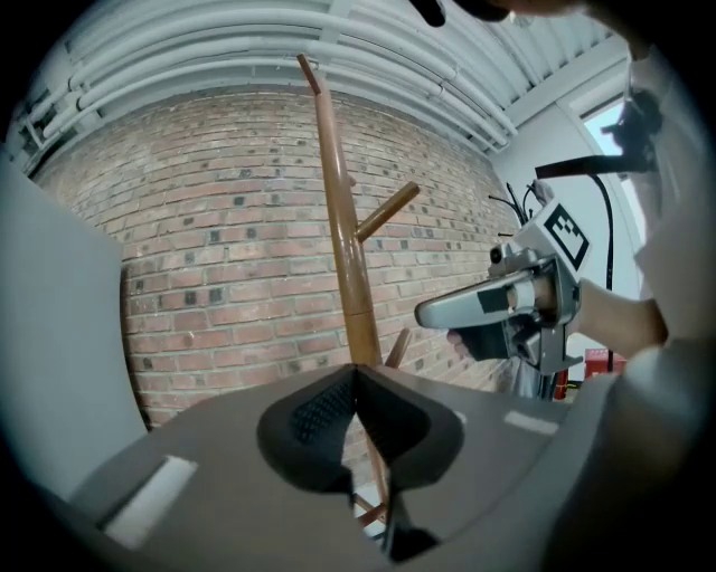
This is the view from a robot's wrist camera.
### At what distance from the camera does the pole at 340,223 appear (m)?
0.175 m

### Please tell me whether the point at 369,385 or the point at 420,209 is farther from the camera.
The point at 420,209

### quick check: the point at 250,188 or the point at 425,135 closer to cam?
The point at 250,188

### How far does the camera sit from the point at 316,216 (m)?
0.527 m

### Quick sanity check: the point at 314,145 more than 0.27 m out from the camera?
Yep

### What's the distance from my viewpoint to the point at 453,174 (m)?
0.911 m

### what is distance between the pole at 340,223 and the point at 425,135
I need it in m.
1.331 m

